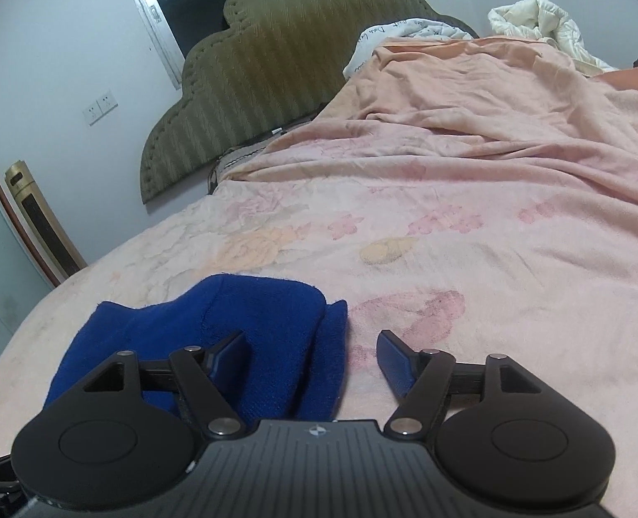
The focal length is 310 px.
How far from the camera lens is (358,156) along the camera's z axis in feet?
1.09

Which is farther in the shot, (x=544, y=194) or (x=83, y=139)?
(x=83, y=139)

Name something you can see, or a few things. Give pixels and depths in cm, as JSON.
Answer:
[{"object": "rumpled orange sheet", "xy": [465, 81], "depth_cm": 37.1}, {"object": "garment", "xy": [253, 317], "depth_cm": 14.9}]

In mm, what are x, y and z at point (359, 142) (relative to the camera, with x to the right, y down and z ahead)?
(50, -144, 362)

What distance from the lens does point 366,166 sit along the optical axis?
30.5 centimetres

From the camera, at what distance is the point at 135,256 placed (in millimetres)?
475

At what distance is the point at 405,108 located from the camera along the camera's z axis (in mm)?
418

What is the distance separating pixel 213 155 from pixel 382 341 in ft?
4.38

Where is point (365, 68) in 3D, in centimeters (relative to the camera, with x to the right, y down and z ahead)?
(9.2, -37.1, 51.6)

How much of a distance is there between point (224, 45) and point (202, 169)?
0.59 m

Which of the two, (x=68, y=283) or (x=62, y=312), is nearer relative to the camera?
(x=62, y=312)

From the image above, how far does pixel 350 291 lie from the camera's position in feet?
0.59

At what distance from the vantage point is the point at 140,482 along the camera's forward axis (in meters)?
0.04

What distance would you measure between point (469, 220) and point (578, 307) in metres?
0.09

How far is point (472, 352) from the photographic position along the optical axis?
0.12 m

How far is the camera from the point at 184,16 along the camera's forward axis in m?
1.01

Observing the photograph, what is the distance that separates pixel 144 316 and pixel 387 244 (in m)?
0.18

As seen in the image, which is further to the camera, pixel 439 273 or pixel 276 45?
pixel 276 45
